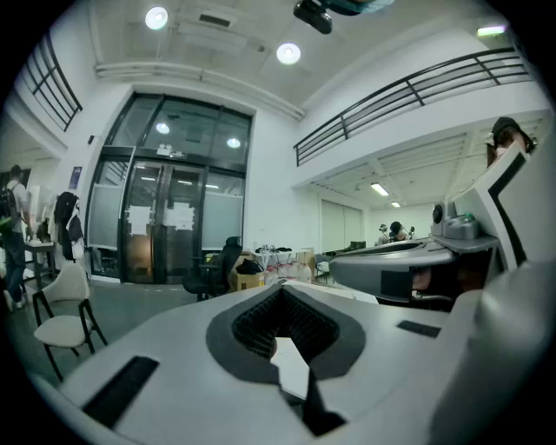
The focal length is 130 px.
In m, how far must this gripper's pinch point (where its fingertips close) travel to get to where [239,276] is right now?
2.02

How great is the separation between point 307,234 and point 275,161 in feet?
7.01

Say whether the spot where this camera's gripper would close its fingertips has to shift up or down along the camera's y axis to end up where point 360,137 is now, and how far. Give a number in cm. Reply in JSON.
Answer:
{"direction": "up", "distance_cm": 148.6}

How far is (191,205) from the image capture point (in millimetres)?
2387

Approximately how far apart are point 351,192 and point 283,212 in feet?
9.36

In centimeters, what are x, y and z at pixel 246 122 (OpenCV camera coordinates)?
(-95.2, -272.2, 311.5)

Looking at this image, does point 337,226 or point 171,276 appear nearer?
point 171,276

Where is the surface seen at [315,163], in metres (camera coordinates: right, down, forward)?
(0.779, -1.238, 2.732)

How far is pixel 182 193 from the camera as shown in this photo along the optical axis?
90.08 inches

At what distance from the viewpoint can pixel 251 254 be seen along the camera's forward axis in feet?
7.99

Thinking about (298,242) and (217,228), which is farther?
(298,242)

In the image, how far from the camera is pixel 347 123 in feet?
7.33

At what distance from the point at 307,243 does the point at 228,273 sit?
7.967 ft

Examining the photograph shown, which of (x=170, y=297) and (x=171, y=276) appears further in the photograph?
(x=171, y=276)

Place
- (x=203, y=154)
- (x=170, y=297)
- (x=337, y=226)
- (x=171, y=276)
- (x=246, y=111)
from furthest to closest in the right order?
(x=337, y=226) → (x=246, y=111) → (x=203, y=154) → (x=171, y=276) → (x=170, y=297)

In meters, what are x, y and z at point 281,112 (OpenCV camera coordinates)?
(0.041, -3.215, 3.305)

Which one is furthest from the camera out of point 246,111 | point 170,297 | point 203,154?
point 246,111

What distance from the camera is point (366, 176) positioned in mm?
3080

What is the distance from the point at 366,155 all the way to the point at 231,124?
3214mm

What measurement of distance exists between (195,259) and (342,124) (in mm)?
3702

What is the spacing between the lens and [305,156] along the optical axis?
321.2cm

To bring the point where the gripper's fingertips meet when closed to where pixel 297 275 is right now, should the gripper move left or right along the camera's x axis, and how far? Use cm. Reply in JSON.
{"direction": "right", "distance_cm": 33.5}

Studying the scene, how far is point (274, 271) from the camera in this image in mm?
2222

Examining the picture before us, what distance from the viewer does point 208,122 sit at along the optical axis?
255.3 cm

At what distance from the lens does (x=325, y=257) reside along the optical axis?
3.77 m

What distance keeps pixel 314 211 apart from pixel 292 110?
3.15 metres

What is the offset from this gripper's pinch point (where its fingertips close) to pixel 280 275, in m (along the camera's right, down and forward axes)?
(-0.014, 0.986, 2.247)
